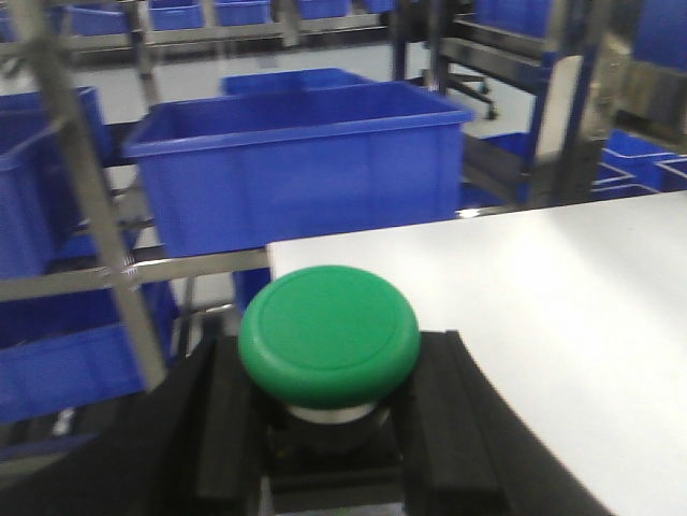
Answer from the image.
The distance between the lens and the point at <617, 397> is 472 mm.
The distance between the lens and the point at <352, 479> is 107 mm.
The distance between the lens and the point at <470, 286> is 605 mm.
